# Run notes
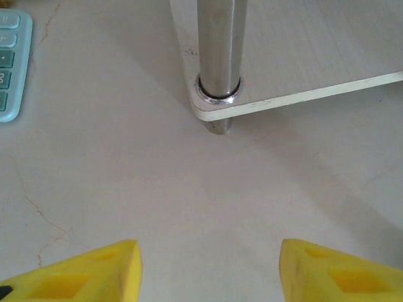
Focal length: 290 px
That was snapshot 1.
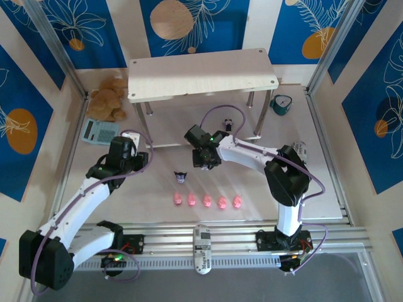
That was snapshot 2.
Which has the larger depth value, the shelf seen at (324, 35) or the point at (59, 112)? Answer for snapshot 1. The point at (59, 112)
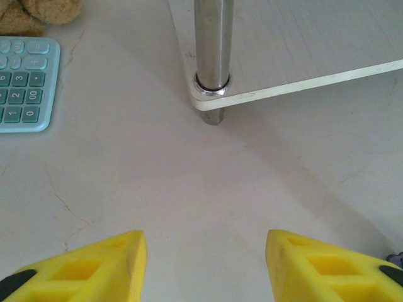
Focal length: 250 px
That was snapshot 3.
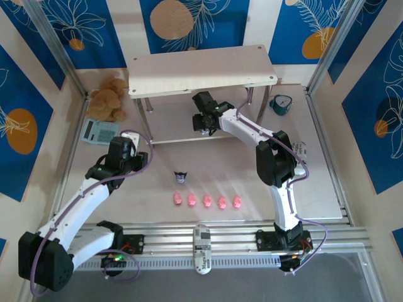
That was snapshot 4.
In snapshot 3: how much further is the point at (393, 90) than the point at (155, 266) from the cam About 4.8 cm
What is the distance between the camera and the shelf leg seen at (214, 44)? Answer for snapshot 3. About 15.1 cm
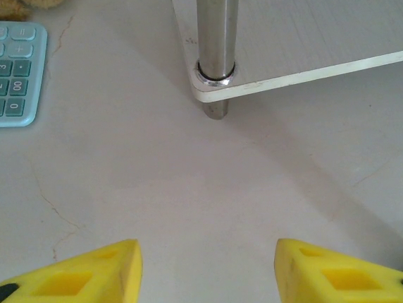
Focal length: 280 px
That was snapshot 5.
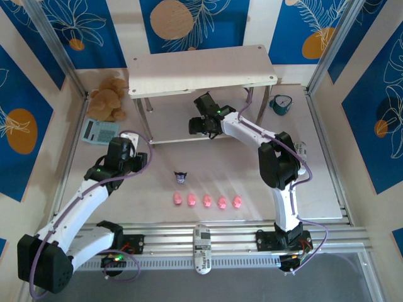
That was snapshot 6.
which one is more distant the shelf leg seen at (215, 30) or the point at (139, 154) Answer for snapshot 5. The point at (139, 154)
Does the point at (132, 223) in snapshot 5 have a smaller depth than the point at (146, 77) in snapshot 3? Yes
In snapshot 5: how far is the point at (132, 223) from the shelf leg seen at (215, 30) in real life About 16.4 cm
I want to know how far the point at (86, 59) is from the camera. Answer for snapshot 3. About 29.1 cm
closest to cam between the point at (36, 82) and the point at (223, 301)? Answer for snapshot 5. The point at (223, 301)
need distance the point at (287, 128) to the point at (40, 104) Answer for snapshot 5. About 24.0 cm
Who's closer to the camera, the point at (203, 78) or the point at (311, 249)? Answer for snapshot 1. The point at (311, 249)
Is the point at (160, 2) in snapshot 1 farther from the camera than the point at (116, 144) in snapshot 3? Yes
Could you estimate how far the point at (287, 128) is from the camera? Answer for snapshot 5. About 25.5 cm
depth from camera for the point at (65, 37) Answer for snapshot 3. About 30.2 cm
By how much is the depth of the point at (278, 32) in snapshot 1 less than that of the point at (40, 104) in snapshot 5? 7.2 cm
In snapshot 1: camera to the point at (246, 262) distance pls About 21.7 cm
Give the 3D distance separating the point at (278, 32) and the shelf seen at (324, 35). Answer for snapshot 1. About 3.1 cm
